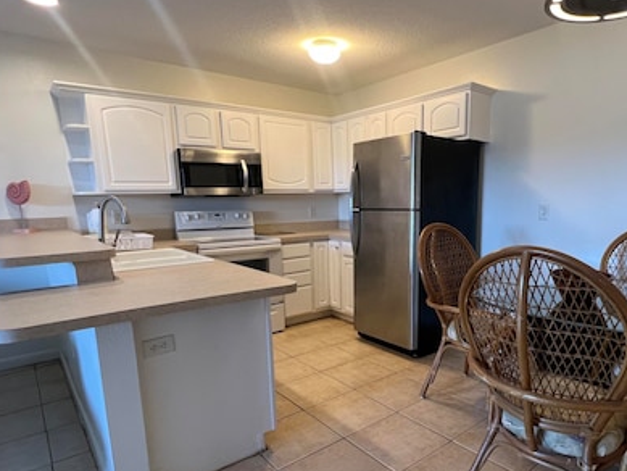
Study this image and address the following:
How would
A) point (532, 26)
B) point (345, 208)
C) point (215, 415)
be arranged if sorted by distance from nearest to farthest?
point (215, 415) < point (532, 26) < point (345, 208)

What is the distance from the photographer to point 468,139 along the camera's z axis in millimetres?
3115

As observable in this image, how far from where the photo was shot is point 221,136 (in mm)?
3870

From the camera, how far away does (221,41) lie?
3333 mm

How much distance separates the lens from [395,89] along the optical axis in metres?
4.13

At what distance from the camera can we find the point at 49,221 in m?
3.44

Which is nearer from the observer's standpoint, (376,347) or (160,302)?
(160,302)

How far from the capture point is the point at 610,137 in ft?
8.24

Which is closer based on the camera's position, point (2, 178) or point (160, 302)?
point (160, 302)

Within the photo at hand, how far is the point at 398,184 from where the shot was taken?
9.97 feet

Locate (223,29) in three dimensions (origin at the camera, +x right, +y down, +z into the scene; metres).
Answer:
(-0.58, -1.39, 3.12)

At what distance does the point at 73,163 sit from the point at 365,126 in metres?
2.38

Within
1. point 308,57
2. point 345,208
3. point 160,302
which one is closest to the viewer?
point 160,302

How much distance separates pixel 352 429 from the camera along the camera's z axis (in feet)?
6.87

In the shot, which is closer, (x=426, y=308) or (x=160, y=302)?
(x=160, y=302)

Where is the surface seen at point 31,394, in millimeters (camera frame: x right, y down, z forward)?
(-1765, 1035, 2825)

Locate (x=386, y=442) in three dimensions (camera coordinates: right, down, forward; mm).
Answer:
(372, 1046, 1953)

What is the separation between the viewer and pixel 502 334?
47.4 inches

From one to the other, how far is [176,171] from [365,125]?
170 cm

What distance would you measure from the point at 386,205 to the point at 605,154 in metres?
1.51

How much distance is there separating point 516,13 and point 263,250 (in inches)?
101

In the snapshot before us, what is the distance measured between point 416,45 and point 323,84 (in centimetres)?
139

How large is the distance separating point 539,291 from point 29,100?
3637 millimetres
